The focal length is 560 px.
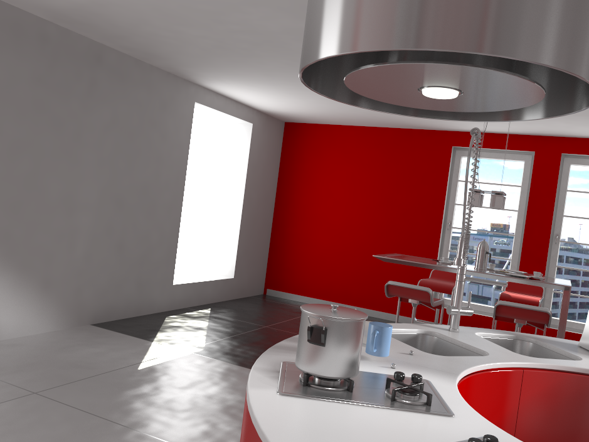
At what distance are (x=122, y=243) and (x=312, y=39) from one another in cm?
482

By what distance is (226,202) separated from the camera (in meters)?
7.65

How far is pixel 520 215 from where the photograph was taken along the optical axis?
22.7 feet

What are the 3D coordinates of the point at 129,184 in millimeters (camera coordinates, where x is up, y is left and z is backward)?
(360, 1645, -5571)

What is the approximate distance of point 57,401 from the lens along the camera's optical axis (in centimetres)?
341

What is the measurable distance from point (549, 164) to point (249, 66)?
390 centimetres

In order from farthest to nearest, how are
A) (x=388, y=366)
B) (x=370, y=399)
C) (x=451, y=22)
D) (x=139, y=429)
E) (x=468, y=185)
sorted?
(x=468, y=185)
(x=139, y=429)
(x=388, y=366)
(x=370, y=399)
(x=451, y=22)

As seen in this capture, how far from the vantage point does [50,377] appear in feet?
12.5

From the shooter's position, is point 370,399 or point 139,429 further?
point 139,429

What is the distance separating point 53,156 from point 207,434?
2802mm

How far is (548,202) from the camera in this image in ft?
22.0

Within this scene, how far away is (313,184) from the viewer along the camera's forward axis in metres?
8.08

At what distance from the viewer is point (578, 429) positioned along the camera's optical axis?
214 centimetres

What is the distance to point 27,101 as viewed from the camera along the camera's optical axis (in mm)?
4447

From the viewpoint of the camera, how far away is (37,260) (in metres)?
4.71

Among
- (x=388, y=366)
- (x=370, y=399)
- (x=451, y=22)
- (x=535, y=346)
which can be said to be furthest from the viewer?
(x=535, y=346)

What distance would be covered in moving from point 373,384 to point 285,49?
3.45 metres

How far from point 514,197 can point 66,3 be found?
547cm

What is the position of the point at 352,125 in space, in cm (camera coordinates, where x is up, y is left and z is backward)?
(134, -82, -784)

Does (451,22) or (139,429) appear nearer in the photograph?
(451,22)

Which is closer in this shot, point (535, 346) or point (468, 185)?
point (535, 346)

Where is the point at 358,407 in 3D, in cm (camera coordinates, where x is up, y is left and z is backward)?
(-46, -16, -139)

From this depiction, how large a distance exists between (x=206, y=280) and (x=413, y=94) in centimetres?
593
